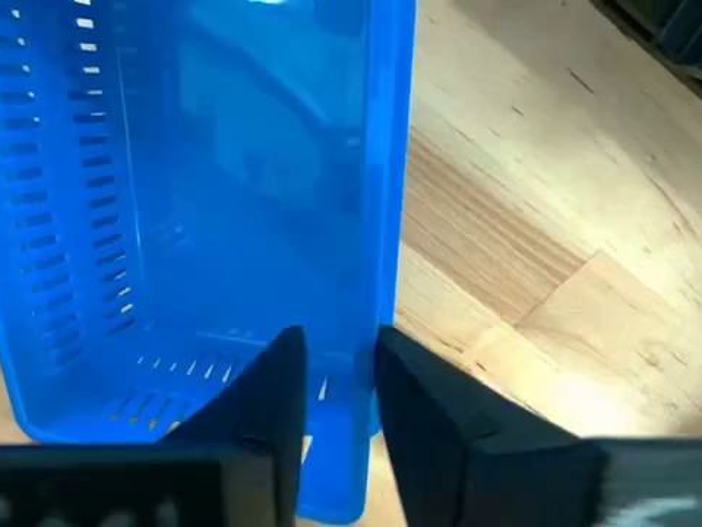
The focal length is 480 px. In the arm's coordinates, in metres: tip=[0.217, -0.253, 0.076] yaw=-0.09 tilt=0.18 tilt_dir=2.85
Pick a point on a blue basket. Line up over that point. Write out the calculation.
Blue basket: pixel (366, 344)
Where the gripper would land: (359, 252)
Offset right in the image ≈ 0.005 m
Offset up in the image ≈ 0.002 m
Image right, in the arm's axes = (cos(yaw), sin(yaw)) = (cos(-0.09), sin(-0.09)) = (0.996, -0.090)
Image up, in the arm's axes = (-sin(yaw), cos(yaw)) = (0.090, 0.996)
Move = offset right × image right + offset up × image up = 0.005 × (0.996, -0.090) + 0.002 × (0.090, 0.996) = (0.005, 0.002) m
New position = tip + move = (0.217, -0.253) + (0.005, 0.002) = (0.222, -0.251) m
Length of the move = √(0.005² + 0.002²) = 0.005 m
Lined up before moving (within 0.02 m)? 0.005 < 0.02, so yes
